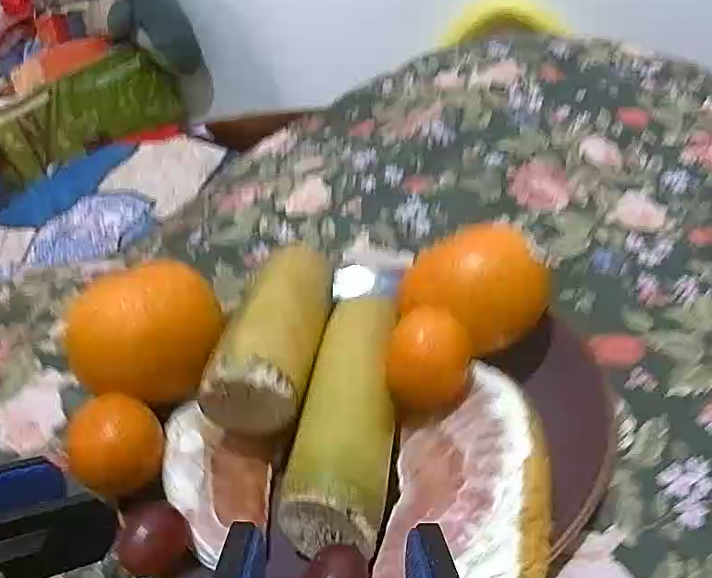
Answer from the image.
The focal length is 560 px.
Q1. what depth is the dark round plate at (576, 404) at
Report lengths in inches.
A1. 7.5in

Q2. Point (237, 499): more than 3in from the lens or not? Reply YES or NO.
A2. YES

Q3. Report the depth difference of point (276, 104) with respect to point (465, 489). Report lengths in inches.
A3. 58.2in

